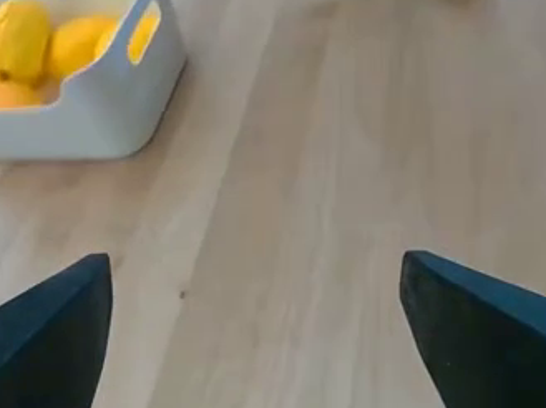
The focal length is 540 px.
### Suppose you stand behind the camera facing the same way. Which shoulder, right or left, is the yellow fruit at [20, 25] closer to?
left

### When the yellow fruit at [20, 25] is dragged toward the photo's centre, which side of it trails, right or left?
left

